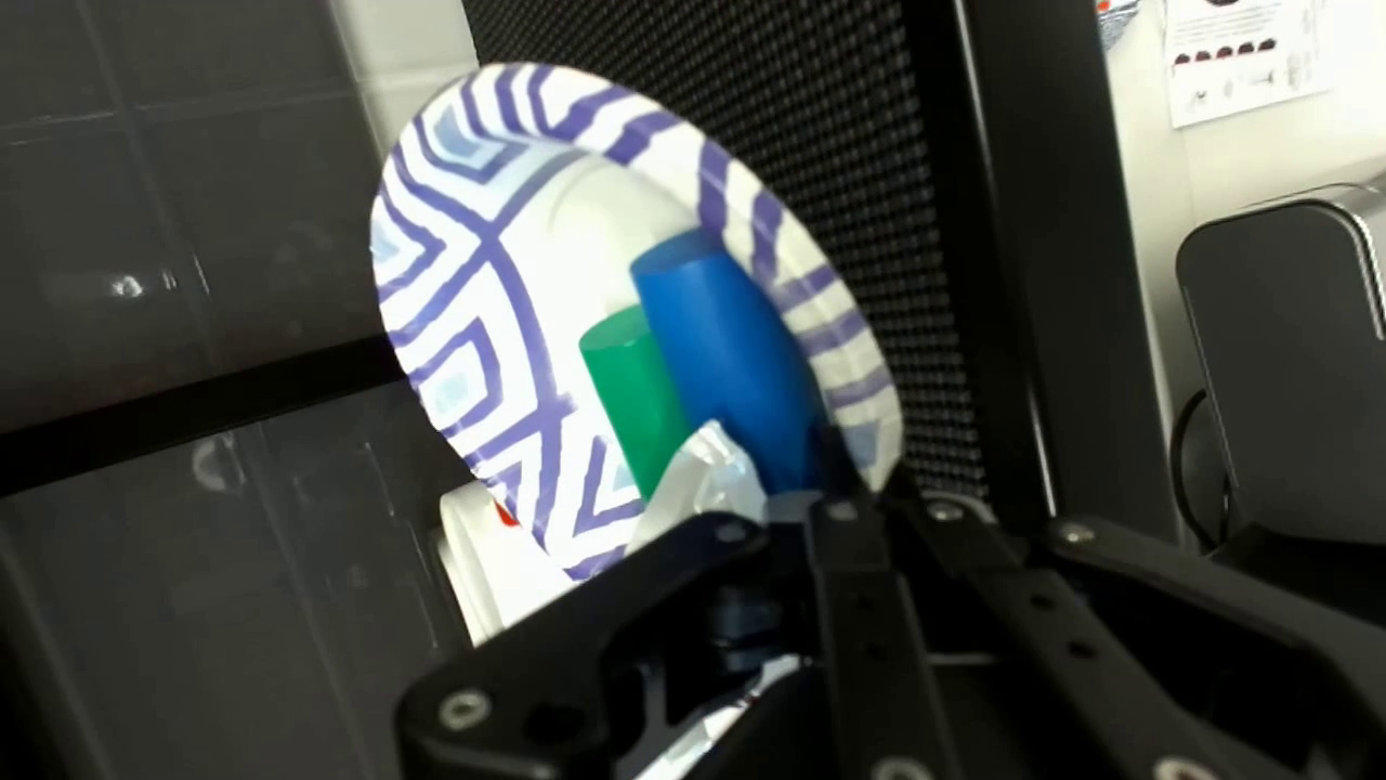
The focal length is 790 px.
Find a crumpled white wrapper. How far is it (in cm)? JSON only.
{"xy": [709, 478], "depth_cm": 15.5}
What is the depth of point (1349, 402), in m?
0.520
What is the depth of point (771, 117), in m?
0.236
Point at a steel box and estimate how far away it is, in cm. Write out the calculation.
Position in the image: (1283, 358)
Opposite edges: (1263, 208), (1346, 542)
Apparent span = √((1346 − 1263)² + (542 − 208)²) = 344 px
True span ≈ 23.8 cm
Distance from the camera = focal length × true span ÷ apparent span = 790 × 23.8 ÷ 344 = 54.7 cm
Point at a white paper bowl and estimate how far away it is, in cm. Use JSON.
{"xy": [466, 293], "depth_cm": 20.4}
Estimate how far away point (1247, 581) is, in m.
0.109
